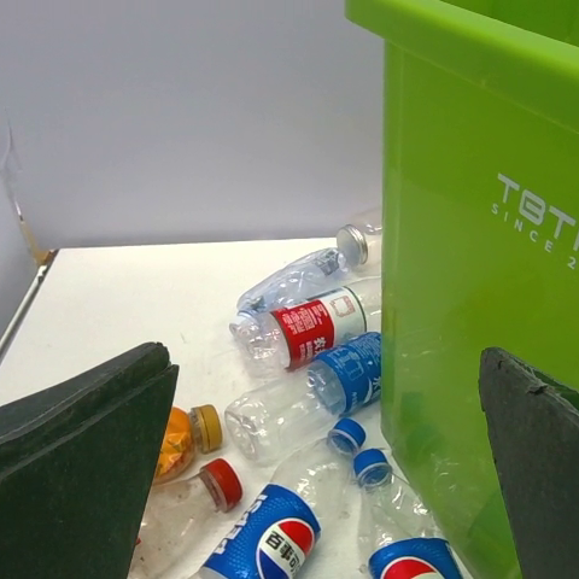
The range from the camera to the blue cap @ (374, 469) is 453 mm.
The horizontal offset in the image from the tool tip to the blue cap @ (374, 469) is 33 mm right.
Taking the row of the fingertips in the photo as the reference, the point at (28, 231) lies above it.
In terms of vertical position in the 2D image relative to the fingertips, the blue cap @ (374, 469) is further down.
